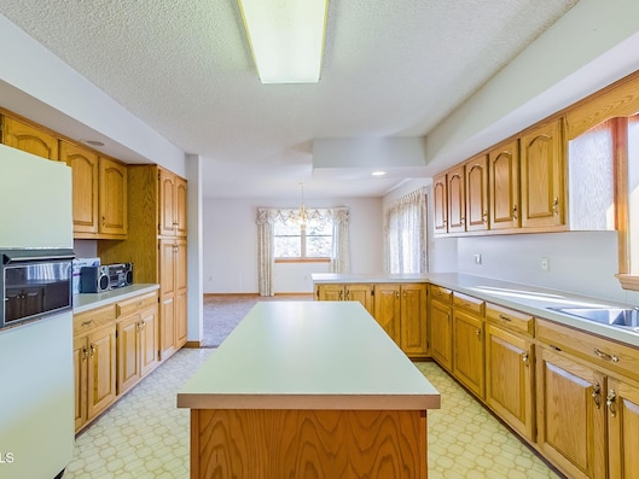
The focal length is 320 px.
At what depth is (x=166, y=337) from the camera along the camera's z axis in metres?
3.37

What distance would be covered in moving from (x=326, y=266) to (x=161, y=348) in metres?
4.80

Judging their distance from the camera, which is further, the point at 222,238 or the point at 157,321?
the point at 222,238

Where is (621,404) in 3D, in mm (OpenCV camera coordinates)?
(1234, 679, 1384)

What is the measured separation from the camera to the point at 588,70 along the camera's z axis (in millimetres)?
1579

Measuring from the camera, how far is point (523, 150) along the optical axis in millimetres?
2363

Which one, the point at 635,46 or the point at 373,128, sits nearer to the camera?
the point at 635,46

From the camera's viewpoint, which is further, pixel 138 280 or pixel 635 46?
pixel 138 280

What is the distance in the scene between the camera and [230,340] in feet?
4.25

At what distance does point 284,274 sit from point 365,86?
5705mm

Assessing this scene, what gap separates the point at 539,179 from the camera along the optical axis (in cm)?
222

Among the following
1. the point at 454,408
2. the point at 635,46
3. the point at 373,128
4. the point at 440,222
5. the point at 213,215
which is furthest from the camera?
the point at 213,215

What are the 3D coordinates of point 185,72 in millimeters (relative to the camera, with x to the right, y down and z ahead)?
(-873, -1081, 2039)

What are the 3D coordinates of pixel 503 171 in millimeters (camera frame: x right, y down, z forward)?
(1436, -532, 2603)

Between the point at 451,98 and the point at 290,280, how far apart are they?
5685 mm

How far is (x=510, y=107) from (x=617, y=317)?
1330 mm

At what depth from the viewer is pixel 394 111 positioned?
2.78 m

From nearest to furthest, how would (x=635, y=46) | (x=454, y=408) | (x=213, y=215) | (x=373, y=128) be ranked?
(x=635, y=46)
(x=454, y=408)
(x=373, y=128)
(x=213, y=215)

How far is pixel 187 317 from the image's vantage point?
12.8ft

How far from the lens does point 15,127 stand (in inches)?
73.4

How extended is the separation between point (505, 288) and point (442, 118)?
1.57m

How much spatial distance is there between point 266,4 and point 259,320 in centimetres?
146

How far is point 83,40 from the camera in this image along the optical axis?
5.51ft
